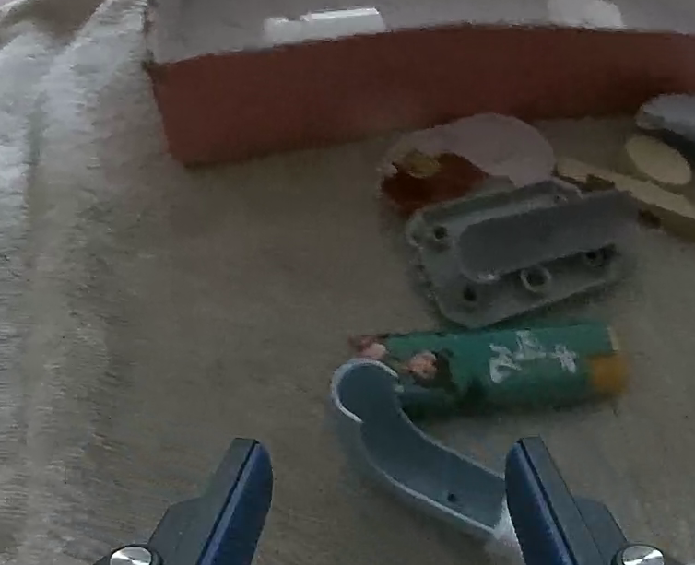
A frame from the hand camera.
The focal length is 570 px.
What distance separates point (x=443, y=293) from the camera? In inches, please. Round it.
7
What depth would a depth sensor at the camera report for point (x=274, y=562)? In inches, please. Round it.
5
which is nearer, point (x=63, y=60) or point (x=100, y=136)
point (x=100, y=136)
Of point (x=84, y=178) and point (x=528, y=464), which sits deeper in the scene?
point (x=84, y=178)
